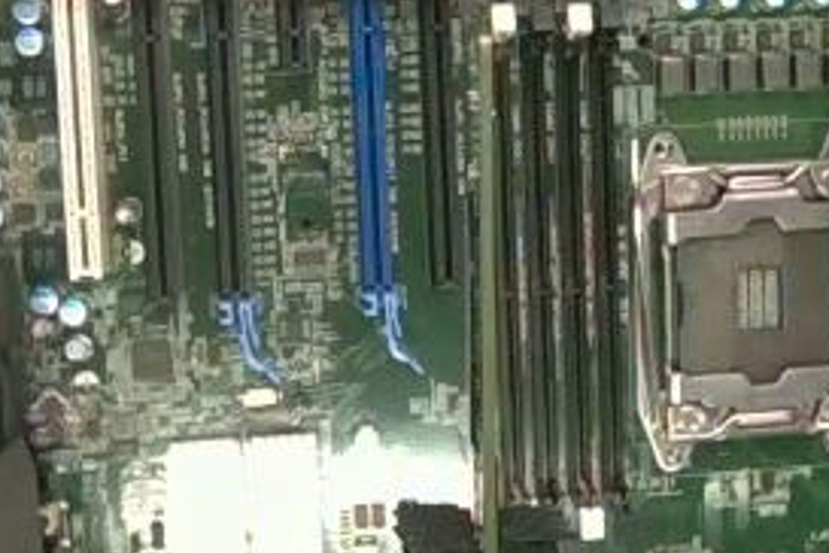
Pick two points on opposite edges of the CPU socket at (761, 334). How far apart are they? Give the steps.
Physical size: about 8.3 cm
Edge pixels: (747, 167), (770, 433)
Size in the image = sqrt((770 - 747)^2 + (433 - 167)^2) = 267 px
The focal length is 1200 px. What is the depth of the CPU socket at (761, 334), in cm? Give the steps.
Distance from the camera = focal length * physical size / size in the image = 1200 * 8.3 / 267 = 37.3 cm
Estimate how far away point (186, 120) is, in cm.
35.1
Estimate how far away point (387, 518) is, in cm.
36.5
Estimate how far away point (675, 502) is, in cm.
37.1
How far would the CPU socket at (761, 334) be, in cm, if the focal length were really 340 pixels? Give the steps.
Distance from the camera = focal length * physical size / size in the image = 340 * 8.3 / 267 = 10.6 cm
